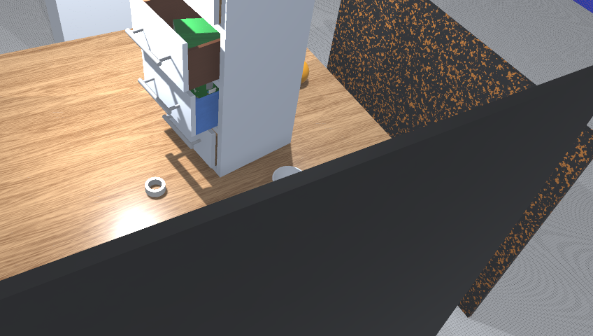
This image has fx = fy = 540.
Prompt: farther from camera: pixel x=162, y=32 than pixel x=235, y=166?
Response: nope

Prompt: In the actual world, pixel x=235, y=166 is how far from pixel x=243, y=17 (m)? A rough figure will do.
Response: around 0.4 m

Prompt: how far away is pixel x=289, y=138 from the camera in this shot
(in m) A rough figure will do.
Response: around 1.5 m

